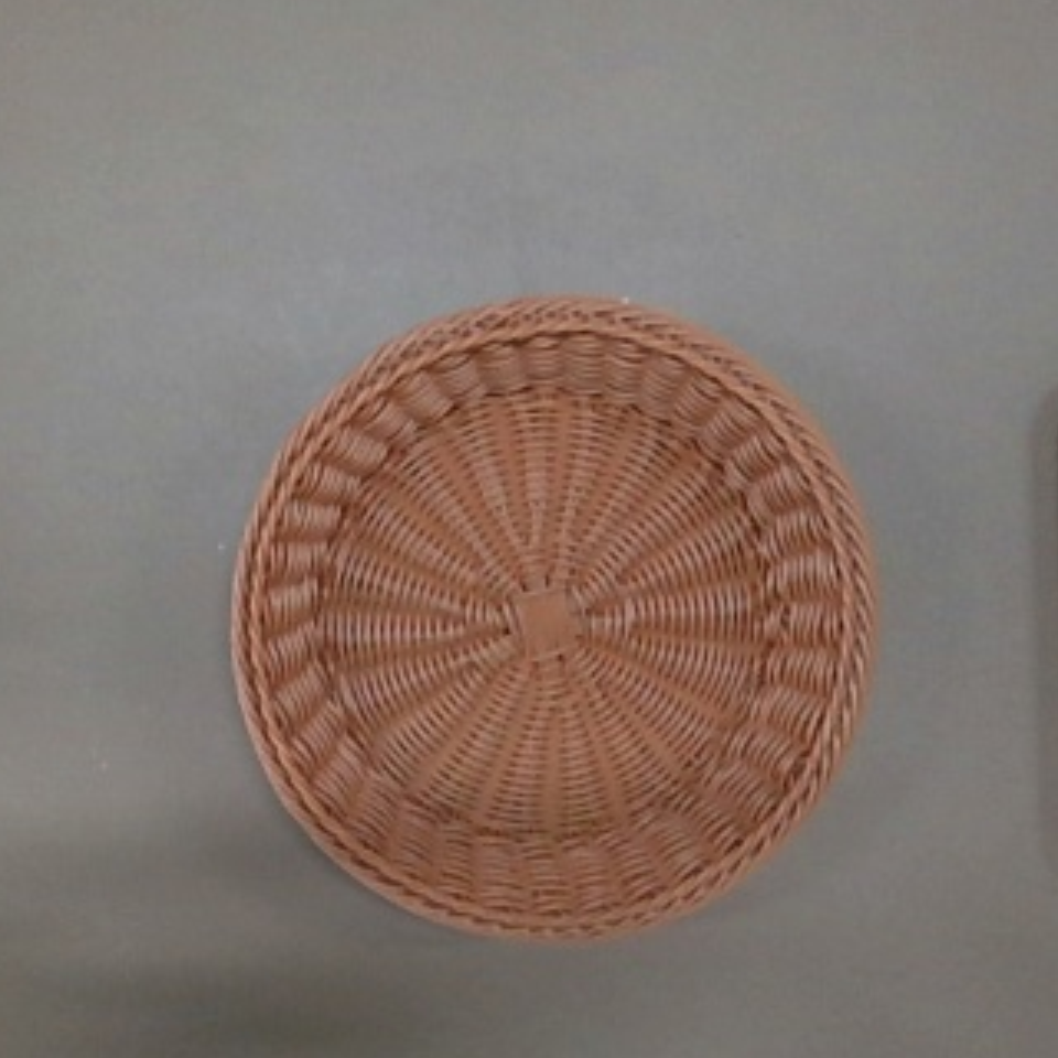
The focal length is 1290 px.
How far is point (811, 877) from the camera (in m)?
0.655
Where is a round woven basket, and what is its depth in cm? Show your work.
Position in the image: (557, 610)
Edge pixels: (236, 618), (874, 618)
Apparent size = 874 - 236 = 638 px
True size ≈ 28.9 cm
Depth = focal length * true size / apparent size = 1290 * 28.9 / 638 = 58.4 cm
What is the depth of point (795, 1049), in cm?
66.8
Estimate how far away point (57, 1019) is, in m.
0.661
